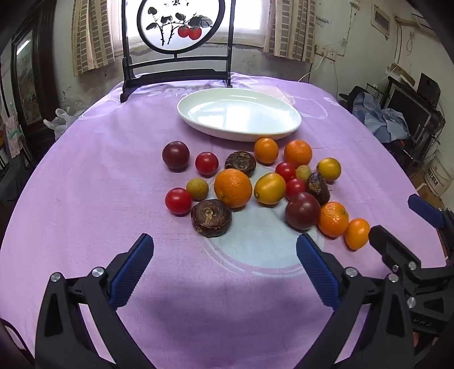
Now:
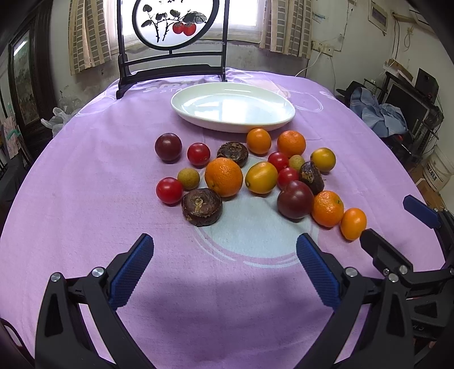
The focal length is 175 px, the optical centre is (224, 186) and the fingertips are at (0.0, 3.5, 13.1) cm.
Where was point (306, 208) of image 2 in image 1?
[313, 219]
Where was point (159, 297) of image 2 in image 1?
[170, 308]
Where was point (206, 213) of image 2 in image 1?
[217, 225]
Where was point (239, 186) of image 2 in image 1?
[248, 197]
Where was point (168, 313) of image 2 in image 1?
[179, 322]
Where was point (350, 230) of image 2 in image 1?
[354, 240]
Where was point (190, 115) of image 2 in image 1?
[197, 122]
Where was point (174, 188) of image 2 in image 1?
[183, 199]
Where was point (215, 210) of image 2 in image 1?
[225, 222]
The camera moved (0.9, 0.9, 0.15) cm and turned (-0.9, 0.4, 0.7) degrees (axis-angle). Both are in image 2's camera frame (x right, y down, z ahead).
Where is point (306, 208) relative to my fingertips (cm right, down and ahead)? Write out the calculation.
Same point in image 1: (313, 219)
Lens distortion: too large to triangulate
Depth ≈ 16.9 cm
Right of the camera ≈ 8.7 cm
Down from the camera ≈ 2.3 cm
From the fingertips = (right, down, depth) − fingertips = (8.7, 2.3, 16.9) − (0.0, 3.5, 13.1) = (8.7, -1.2, 3.8) cm
Would the fingertips close on that exact spot? no
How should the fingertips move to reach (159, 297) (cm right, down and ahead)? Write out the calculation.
Same point in image 1: (170, 308)
Lens distortion: too large to triangulate
Depth ≈ 12.6 cm
Right of the camera ≈ -5.9 cm
Down from the camera ≈ 9.9 cm
From the fingertips = (right, down, depth) − fingertips = (-5.9, 9.9, 12.6) − (0.0, 3.5, 13.1) = (-5.9, 6.4, -0.5) cm
Would the fingertips close on that exact spot? no
